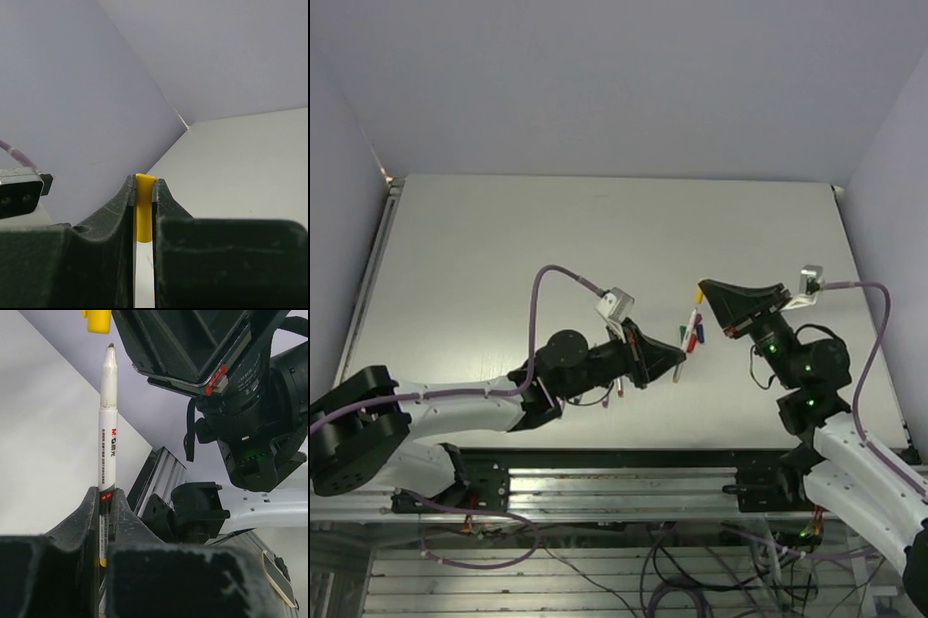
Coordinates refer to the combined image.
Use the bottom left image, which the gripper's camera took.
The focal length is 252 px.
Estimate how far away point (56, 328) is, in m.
0.613
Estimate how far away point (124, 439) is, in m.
0.584
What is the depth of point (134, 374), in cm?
61.0
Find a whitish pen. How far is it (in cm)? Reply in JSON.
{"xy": [108, 419], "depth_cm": 12.3}
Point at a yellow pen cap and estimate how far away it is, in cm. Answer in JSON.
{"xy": [97, 321], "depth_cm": 11.5}
